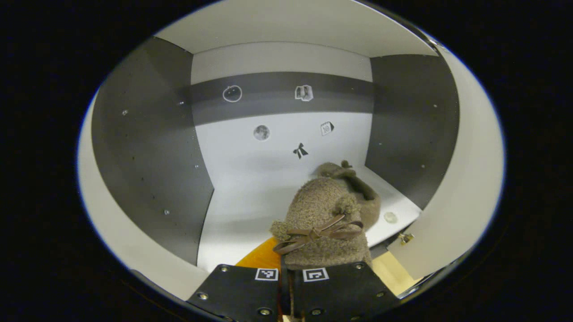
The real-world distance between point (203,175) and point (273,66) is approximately 34.3 cm.
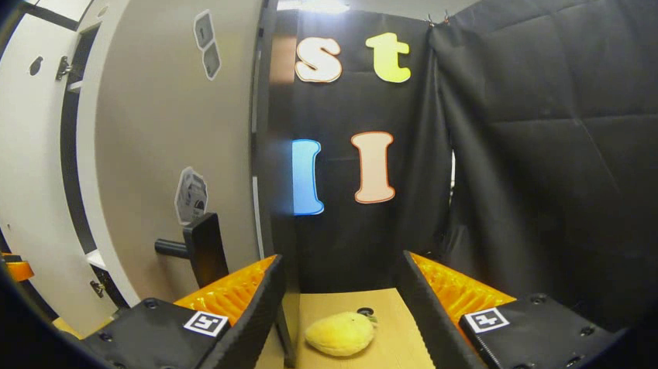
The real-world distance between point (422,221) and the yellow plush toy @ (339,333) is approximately 64.7 cm.
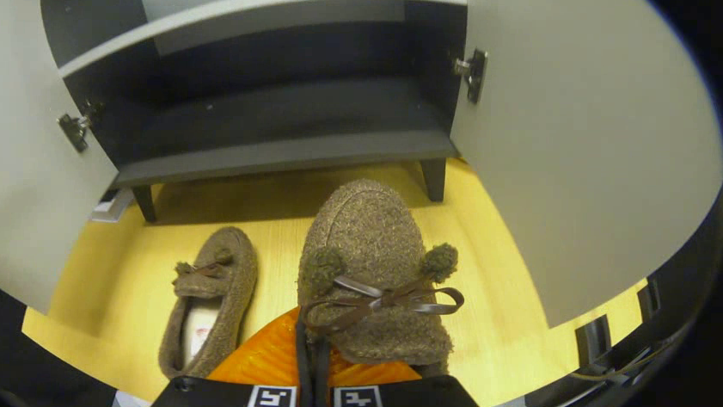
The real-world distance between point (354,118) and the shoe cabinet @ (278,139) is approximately 10.5 cm.
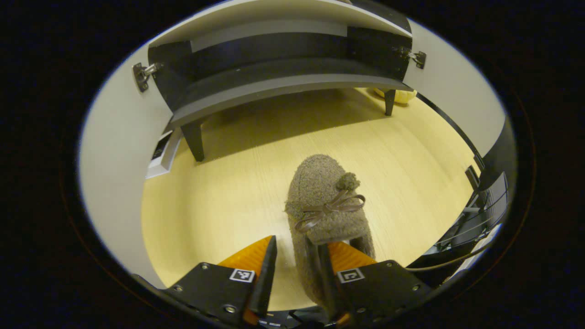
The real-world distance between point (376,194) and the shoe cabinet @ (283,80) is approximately 23.9 cm.
